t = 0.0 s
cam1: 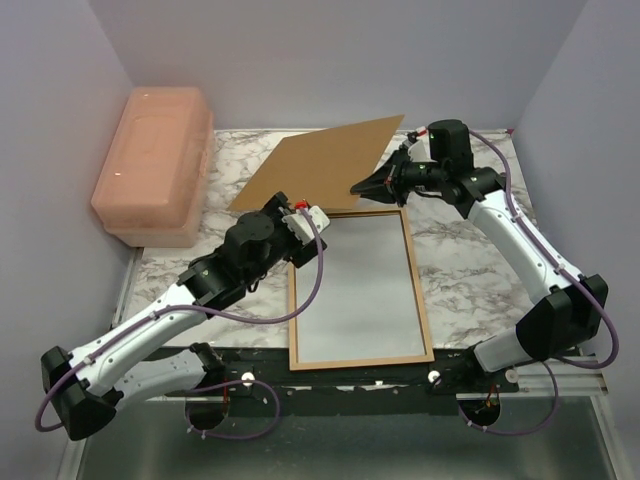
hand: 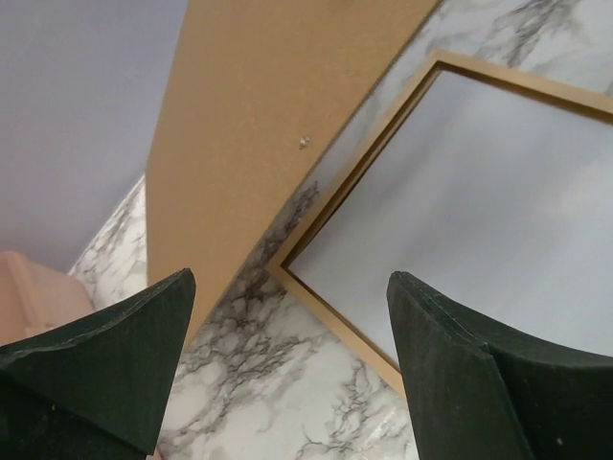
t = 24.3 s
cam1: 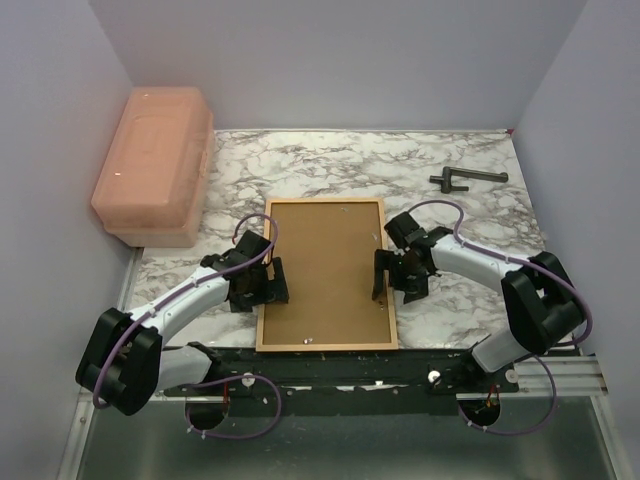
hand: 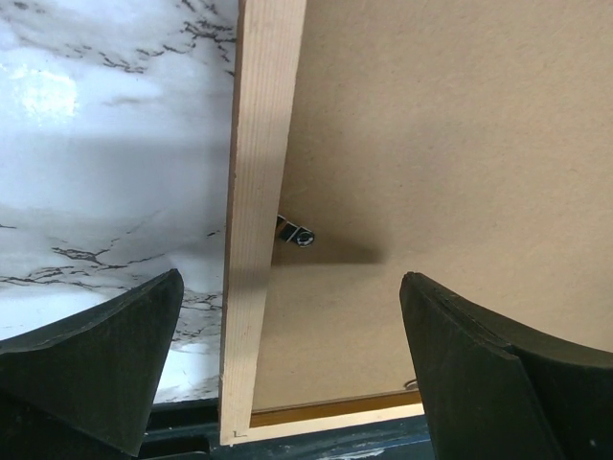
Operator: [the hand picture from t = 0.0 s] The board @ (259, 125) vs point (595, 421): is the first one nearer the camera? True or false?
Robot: False
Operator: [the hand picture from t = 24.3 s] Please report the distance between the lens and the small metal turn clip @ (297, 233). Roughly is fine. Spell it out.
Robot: Fifteen centimetres
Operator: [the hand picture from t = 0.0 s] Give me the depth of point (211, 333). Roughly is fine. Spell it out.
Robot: Forty-seven centimetres
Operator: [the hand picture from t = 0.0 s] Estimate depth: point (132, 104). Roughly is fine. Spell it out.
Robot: Fifty-eight centimetres
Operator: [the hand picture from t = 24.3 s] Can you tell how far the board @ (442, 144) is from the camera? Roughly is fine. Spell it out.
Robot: Fourteen centimetres
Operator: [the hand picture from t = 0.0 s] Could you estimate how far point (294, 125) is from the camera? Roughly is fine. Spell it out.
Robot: Seventeen centimetres
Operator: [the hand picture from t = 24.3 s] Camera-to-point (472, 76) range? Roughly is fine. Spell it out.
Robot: Thirteen centimetres
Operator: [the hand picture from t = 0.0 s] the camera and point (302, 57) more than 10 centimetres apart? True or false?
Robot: True
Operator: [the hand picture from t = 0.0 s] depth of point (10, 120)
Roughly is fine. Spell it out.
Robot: Forty-nine centimetres
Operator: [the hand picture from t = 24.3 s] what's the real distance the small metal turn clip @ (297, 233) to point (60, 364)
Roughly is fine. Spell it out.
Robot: Nine centimetres
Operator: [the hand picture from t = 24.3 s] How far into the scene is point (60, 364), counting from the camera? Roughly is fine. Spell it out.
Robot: Seven centimetres
